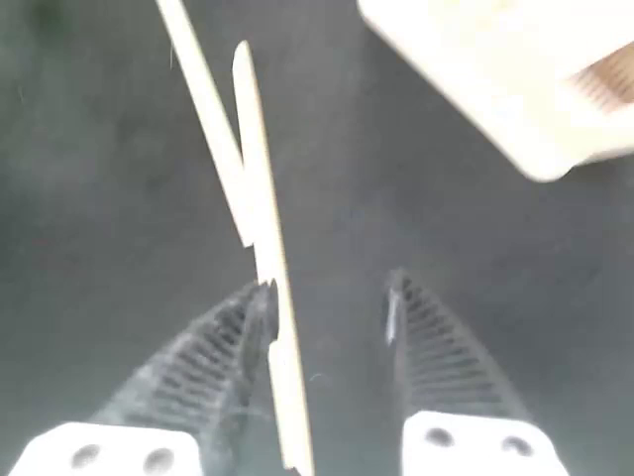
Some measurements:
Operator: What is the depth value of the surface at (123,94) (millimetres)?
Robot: Approx. 202 millimetres
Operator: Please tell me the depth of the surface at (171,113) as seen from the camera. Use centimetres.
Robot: Approx. 20.5 centimetres
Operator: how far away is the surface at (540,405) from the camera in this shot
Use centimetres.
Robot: Approx. 22.8 centimetres
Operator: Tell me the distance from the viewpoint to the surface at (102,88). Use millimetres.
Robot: Approx. 201 millimetres
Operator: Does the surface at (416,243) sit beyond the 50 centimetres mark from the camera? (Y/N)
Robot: N
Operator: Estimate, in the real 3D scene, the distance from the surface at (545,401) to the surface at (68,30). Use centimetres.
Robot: Approx. 28.7 centimetres
